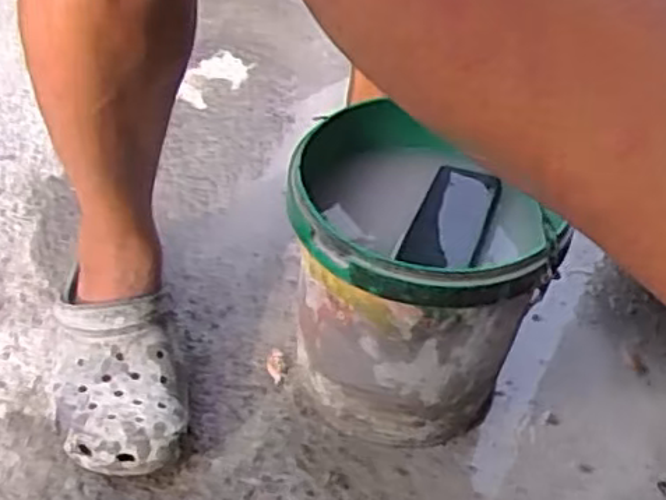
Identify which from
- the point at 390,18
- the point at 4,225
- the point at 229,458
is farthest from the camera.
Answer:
the point at 4,225

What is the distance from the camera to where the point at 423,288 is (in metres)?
0.58

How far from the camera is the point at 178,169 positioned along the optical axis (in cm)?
98.6

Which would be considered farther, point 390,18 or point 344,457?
point 344,457

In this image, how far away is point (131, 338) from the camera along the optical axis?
72.2cm

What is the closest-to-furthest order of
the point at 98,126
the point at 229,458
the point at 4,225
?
the point at 98,126 → the point at 229,458 → the point at 4,225

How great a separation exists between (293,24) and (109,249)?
641 mm

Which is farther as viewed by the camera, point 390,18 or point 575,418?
point 575,418

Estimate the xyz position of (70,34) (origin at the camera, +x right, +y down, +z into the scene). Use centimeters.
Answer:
(-17.7, -14.5, 54.9)

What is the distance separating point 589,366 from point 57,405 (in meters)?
0.50

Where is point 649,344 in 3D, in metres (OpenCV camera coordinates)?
(0.317, 0.094, 0.837)

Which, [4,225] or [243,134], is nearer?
[4,225]

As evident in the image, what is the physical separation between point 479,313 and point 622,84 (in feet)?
1.24

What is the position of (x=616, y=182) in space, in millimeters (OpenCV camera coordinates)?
(84, -20, 247)

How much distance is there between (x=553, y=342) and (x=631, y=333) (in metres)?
0.08

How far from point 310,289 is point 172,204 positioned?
1.101 ft

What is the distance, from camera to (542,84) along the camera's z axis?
255 mm

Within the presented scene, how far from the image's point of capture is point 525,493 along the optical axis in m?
0.71

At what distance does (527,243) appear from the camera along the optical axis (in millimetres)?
732

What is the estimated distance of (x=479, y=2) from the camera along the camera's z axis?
25.7 cm

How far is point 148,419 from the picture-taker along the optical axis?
0.67 m

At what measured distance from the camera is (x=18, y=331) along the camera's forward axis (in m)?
0.79
